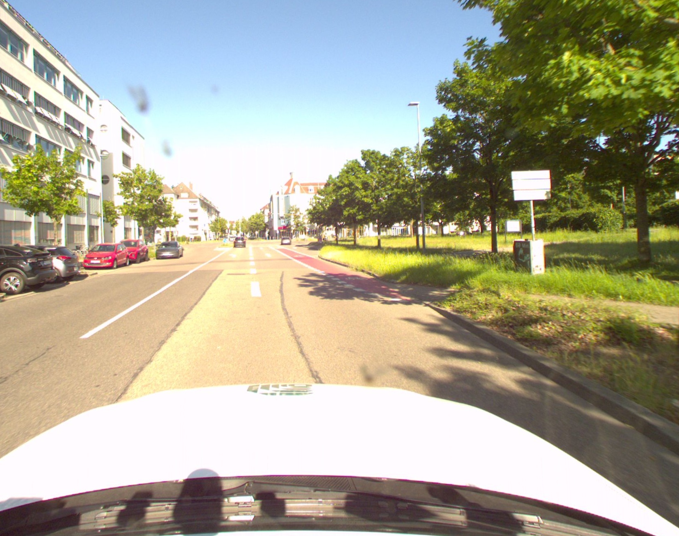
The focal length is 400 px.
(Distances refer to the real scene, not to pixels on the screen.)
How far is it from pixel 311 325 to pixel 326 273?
9.50m

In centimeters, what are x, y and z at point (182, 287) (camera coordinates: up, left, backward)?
(-62, 489, -1173)

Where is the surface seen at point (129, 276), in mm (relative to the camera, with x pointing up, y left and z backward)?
(-390, 9028, -15852)

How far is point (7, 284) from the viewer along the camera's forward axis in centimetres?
1059

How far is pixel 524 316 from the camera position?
21.4 feet

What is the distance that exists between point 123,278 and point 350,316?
11804 mm

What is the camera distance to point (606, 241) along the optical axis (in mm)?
25129

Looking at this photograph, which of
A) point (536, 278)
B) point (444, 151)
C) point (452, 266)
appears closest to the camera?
point (536, 278)

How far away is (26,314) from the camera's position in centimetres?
762

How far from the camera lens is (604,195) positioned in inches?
1481

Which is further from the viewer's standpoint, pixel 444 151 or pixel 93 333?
pixel 444 151

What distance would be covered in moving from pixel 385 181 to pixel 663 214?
1775 centimetres

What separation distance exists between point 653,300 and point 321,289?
6.97 metres

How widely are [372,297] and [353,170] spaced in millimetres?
28415

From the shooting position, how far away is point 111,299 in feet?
31.4

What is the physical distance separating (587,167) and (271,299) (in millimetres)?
12589

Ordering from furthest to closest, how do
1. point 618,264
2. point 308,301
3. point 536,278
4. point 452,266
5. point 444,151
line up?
point 444,151
point 618,264
point 452,266
point 536,278
point 308,301

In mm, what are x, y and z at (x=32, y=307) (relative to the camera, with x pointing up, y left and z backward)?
(-975, 7348, -8536)

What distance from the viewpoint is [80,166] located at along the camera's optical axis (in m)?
37.5

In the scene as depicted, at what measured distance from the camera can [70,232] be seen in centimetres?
3542

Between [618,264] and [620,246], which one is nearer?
[618,264]

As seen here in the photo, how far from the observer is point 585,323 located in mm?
5816

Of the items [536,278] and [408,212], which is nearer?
[536,278]
